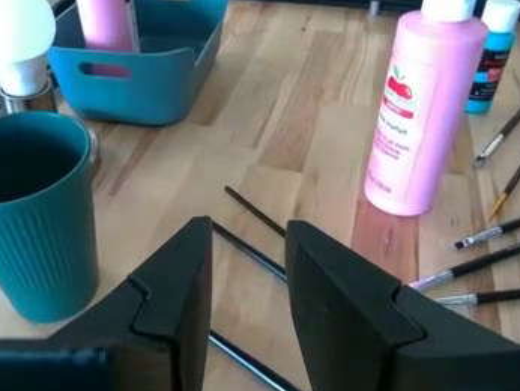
Question: How far should you strafe to line up with the white light bulb at pixel (9, 24)? Reply in plain English.
Answer: Should be 137 millimeters left.

Question: How far should you strafe to line up with the teal cup at pixel (9, 173)? Reply in plain English.
Answer: Should be 128 millimeters left.

Question: How far should you strafe to line up with the pink paint bottle at pixel (439, 35)? Reply in plain English.
Answer: Should be 118 millimeters right.

Question: Depth to the white light bulb at pixel (9, 24), please. Reply in plain English.
Answer: Somewhere near 310 millimeters.

Question: by how far is the pink paint bottle at pixel (439, 35) above or below the gripper axis in the wrist cam image
Reply in plain English.
Answer: Moving 31 millimeters up aligns it.

